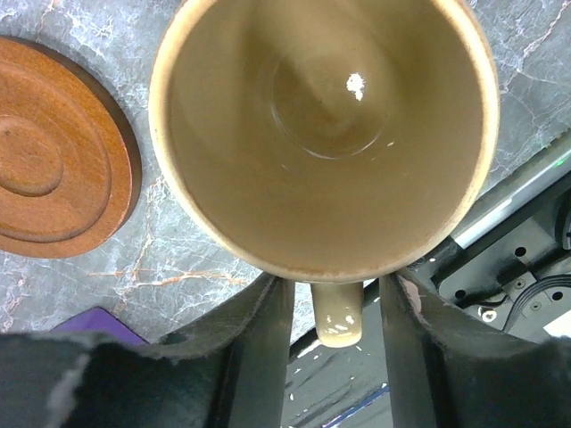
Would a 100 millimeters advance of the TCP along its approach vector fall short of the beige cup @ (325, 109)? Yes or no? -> No.
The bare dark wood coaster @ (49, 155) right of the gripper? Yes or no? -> No.
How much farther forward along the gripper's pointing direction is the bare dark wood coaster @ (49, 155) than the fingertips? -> It's 6.3 centimeters.
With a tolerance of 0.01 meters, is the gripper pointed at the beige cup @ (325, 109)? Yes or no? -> No.
